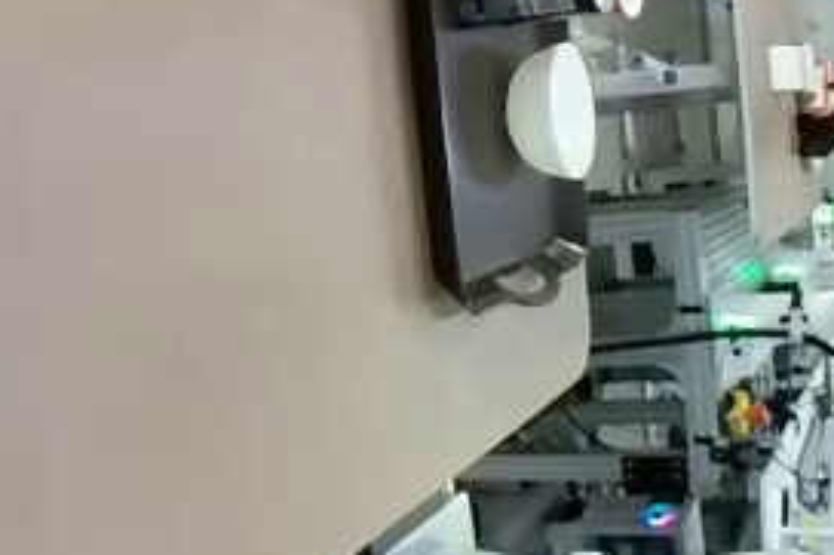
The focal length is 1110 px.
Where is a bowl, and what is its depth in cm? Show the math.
Pixel: (553, 102)
Opposite edges: (551, 44), (551, 176)
Apparent span = 176 − 44 = 132 px
Actual span ≈ 10.7 cm
Distance = focal length × actual span ÷ apparent span = 1110 × 10.7 ÷ 132 = 90.0 cm
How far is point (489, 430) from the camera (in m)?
0.88
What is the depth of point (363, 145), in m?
0.71
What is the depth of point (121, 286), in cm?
49.1
